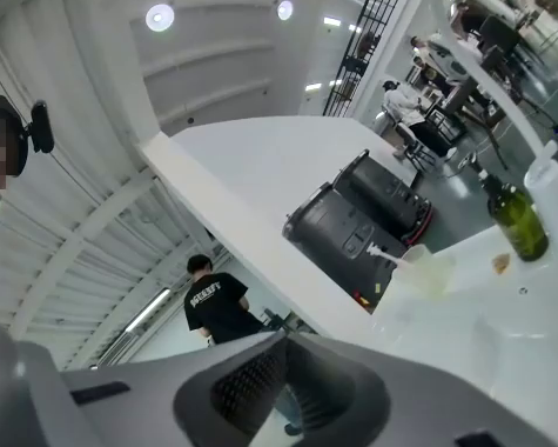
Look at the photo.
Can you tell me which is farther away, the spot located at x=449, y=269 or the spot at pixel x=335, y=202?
That would be the spot at pixel x=335, y=202.

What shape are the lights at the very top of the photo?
They are round.

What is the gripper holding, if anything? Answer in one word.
Nothing

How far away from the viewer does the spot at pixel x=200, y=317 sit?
Roughly 121 cm.

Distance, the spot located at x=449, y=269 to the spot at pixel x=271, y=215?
They're about 196 cm apart.

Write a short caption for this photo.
Tilted gripper view of a busy white-walled workspace

